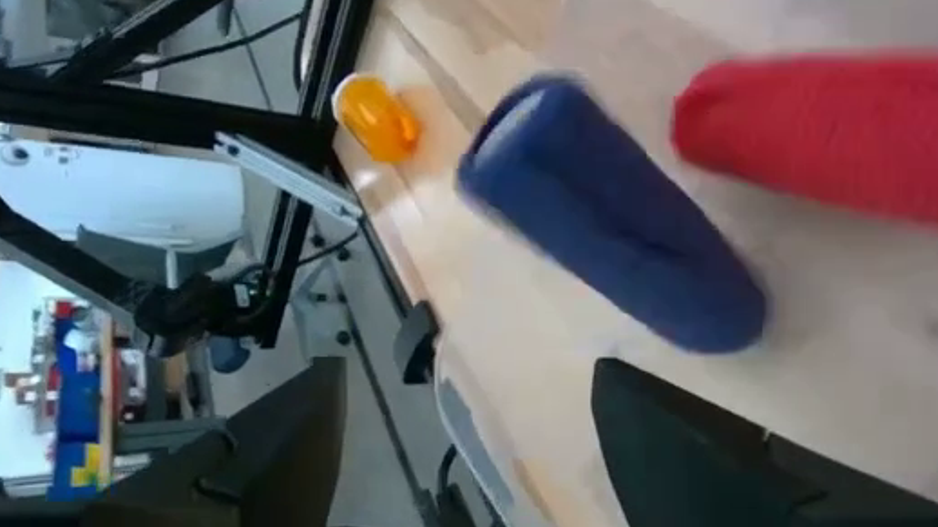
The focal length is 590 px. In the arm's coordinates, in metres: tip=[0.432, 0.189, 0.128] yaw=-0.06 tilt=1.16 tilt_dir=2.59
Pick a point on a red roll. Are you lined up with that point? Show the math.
Red roll: at (850, 133)
Going straight down, the gripper lands at: (869, 363)
Offset right in the image ≈ 0.019 m (measured in the arm's xy plane; from this camera angle, the point appears left of the landing spot)
Offset up in the image ≈ 0.056 m
Image right, in the arm's axes = (cos(yaw), sin(yaw)) = (cos(-0.06), sin(-0.06)) = (0.998, -0.060)
Image up, in the arm's axes = (-sin(yaw), cos(yaw)) = (0.060, 0.998)
Move = offset right * image right + offset up * image up = 0.019 * (0.998, -0.060) + 0.056 * (0.060, 0.998) = (0.022, 0.055) m
New position = tip + move = (0.432, 0.189) + (0.022, 0.055) = (0.454, 0.244) m
Length of the move = sqrt(0.022^2 + 0.055^2) = 0.059 m
Lined up (within 0.02 m)? 0.059 >= 0.02, so no
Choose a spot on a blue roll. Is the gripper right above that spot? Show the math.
Blue roll: at (614, 239)
Going straight down, the gripper lands at: (869, 363)
Offset right in the image ≈ -0.031 m
Offset up in the image ≈ 0.035 m
Image right, in the arm's axes = (cos(yaw), sin(yaw)) = (cos(-0.06), sin(-0.06)) = (0.998, -0.060)
Image up, in the arm's axes = (-sin(yaw), cos(yaw)) = (0.060, 0.998)
Move = offset right * image right + offset up * image up = -0.031 * (0.998, -0.060) + 0.035 * (0.060, 0.998) = (-0.029, 0.037) m
New position = tip + move = (0.432, 0.189) + (-0.029, 0.037) = (0.403, 0.226) m
Length of the move = sqrt((-0.029)^2 + 0.037^2) = 0.047 m
Lined up (within 0.02 m)? 0.047 >= 0.02, so no
